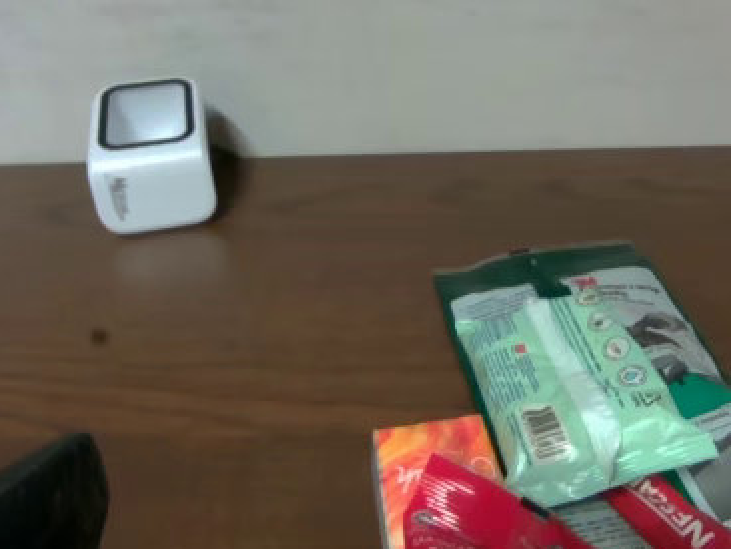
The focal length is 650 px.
Q: Which of point <285, 393> and the pale green wipes pack near <557, 379> is the camera farther from?
A. point <285, 393>
B. the pale green wipes pack near <557, 379>
A: A
Q: Along the viewing direction, how far away is point <155, 175>?
A. 27.9 inches
B. 13.8 inches
C. 39.6 inches
D. 19.6 inches
A: D
Q: Out of point <31, 539> and the orange box near <393, 461>, which one is the farther away?
A. point <31, 539>
B. the orange box near <393, 461>
A: B
Q: What's the z-distance of point <577, 479> from the camera?
A. 98.9 inches
B. 45.8 inches
C. 9.8 inches
D. 21.2 inches
A: C
Q: Any idea how far the orange box near <393, 461> is from the pale green wipes pack near <557, 379>?
A. 22.0 inches
B. 6.0 inches
C. 3.2 inches
D. 11.5 inches
A: C
Q: Depth reading at point <147, 49>?
A. 40.1 inches
B. 13.4 inches
C. 23.2 inches
D. 7.8 inches
A: C
Q: From where this photo was taken, how far away is point <121, 109>?
A. 85.9 inches
B. 42.4 inches
C. 20.9 inches
A: C
